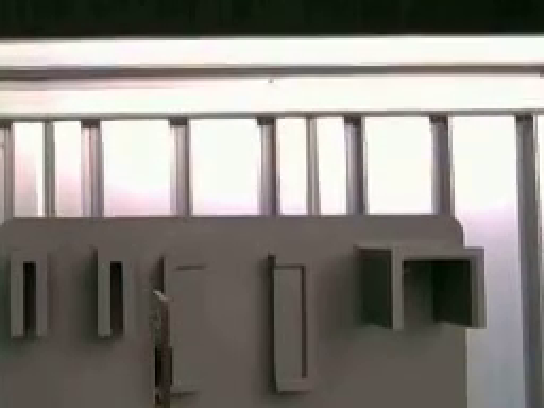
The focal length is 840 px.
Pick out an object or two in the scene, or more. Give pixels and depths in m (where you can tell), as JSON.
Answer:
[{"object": "ram", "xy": [162, 406]}, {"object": "plate", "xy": [232, 406], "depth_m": 0.373}]

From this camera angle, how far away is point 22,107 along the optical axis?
36.5cm

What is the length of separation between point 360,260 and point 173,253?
8.4 cm

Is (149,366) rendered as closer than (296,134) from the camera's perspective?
Yes

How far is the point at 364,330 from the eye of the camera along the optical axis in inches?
15.21

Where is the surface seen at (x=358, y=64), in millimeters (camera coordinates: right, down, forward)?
(38, -64, 398)

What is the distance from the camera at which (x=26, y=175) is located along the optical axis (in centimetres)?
36.4

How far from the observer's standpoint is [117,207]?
0.371 meters

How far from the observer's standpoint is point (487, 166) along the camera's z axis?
1.340ft

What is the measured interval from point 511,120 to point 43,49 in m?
0.217

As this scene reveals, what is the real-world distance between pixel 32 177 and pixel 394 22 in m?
0.966

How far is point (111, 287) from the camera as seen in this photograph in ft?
1.161

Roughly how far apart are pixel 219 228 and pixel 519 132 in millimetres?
147

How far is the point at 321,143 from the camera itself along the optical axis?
393 mm

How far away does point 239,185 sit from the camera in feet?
1.259

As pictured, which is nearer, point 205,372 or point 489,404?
point 205,372

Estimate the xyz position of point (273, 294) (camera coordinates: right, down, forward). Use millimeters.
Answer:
(0, 39, 370)
